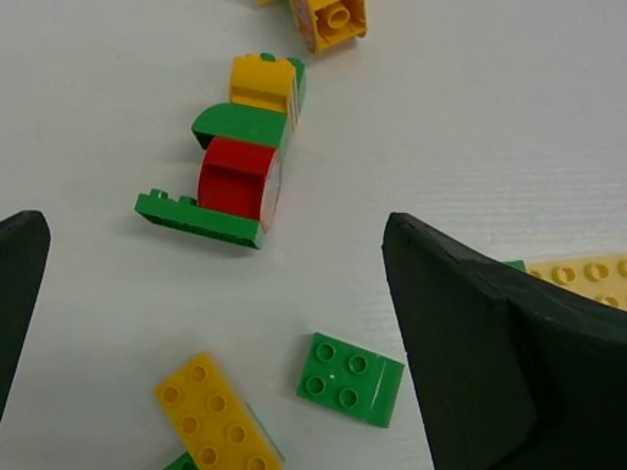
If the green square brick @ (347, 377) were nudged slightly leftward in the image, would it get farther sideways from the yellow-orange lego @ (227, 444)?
no
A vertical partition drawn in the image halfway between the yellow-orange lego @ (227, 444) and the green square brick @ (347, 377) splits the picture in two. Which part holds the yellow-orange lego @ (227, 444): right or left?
left
